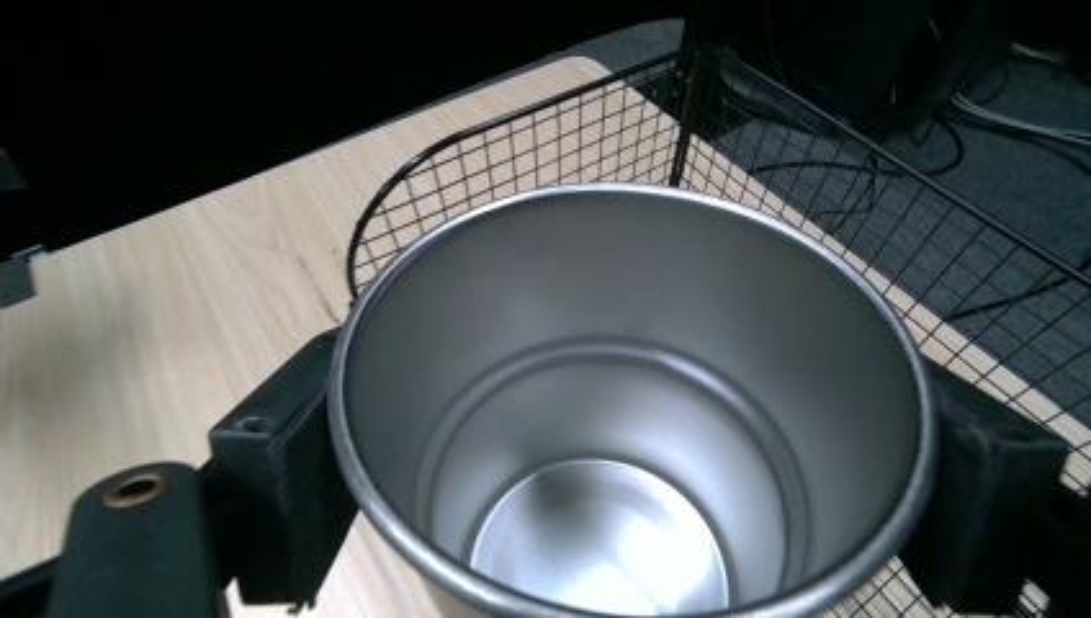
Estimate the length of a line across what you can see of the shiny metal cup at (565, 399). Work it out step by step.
True size ≈ 6.9 cm
Endpoints: (330, 399), (927, 399)
Size in pixels = 927 − 330 = 597 px
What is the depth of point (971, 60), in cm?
136.7
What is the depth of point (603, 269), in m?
0.10
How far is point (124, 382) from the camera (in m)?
0.35
